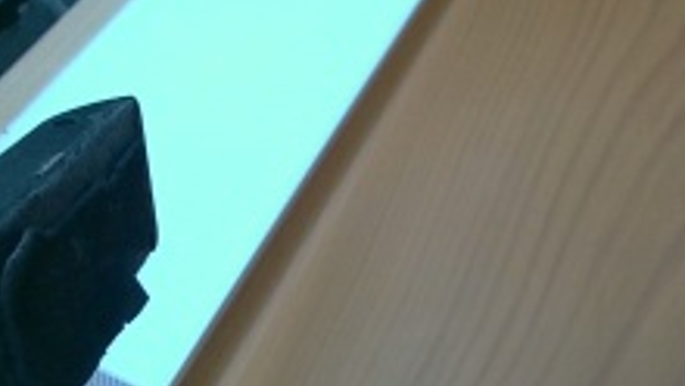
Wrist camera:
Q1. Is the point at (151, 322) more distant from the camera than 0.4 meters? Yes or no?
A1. no

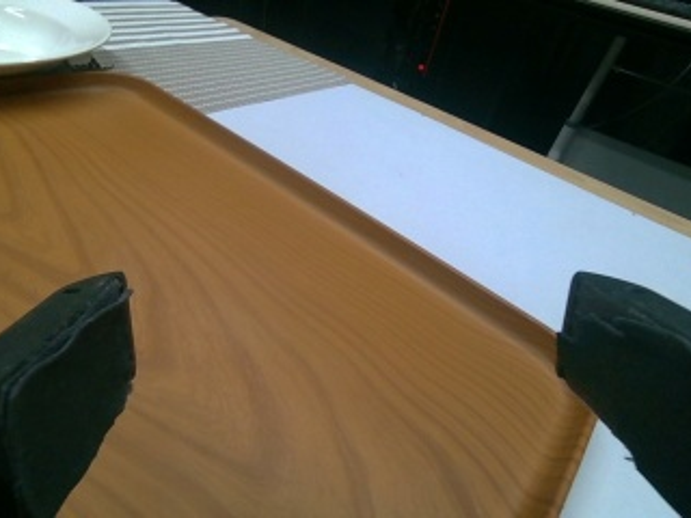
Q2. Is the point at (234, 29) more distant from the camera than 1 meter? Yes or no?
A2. no

